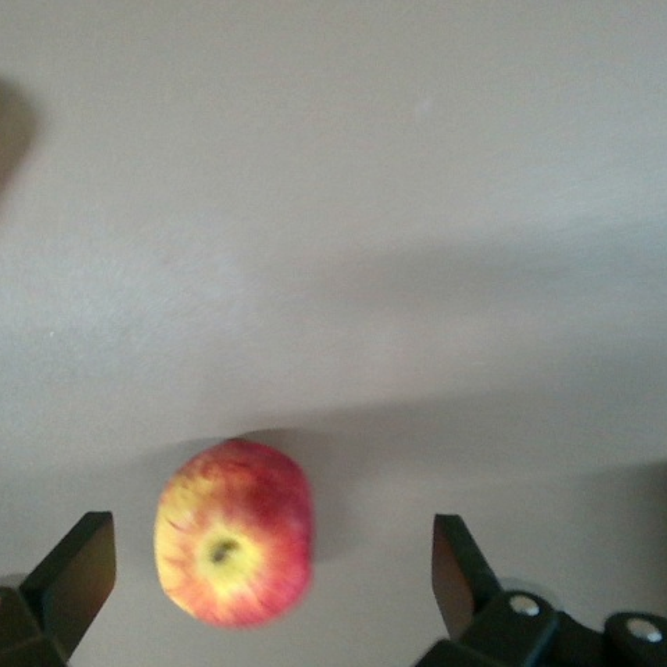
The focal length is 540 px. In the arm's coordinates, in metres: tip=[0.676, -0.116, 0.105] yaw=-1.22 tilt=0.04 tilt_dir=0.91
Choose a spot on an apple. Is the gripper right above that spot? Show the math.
Apple: pixel (234, 524)
Where the gripper would land: (285, 486)
Offset right in the image ≈ -0.019 m
Offset up in the image ≈ -0.011 m
Image right, in the arm's axes = (cos(yaw), sin(yaw)) = (cos(-1.22), sin(-1.22)) = (0.344, -0.939)
Image up, in the arm's axes = (-sin(yaw), cos(yaw)) = (0.939, 0.344)
Move = offset right * image right + offset up * image up = -0.019 * (0.344, -0.939) + (-0.011) * (0.939, 0.344) = (-0.017, 0.014) m
Goal = tip + move = (0.676, -0.116) + (-0.017, 0.014) = (0.659, -0.102) m
Length of the move = sqrt((-0.017)^2 + 0.014^2) = 0.022 m
Lined up (within 0.02 m)? 0.022 >= 0.02, so no
